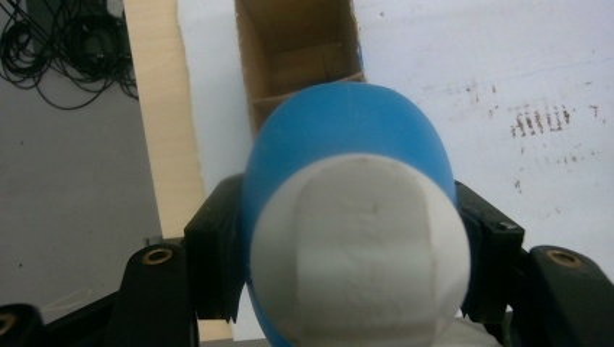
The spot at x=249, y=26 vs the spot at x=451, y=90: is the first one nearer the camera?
yes

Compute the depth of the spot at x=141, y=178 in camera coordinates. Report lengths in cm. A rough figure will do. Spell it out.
one hundred eighteen centimetres

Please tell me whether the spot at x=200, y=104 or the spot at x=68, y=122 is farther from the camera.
the spot at x=68, y=122

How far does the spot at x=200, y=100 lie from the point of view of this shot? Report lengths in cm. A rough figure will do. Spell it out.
forty-five centimetres

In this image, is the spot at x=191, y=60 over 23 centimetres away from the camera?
yes

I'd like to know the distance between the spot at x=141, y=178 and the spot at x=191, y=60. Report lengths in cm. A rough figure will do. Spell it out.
eighty-nine centimetres

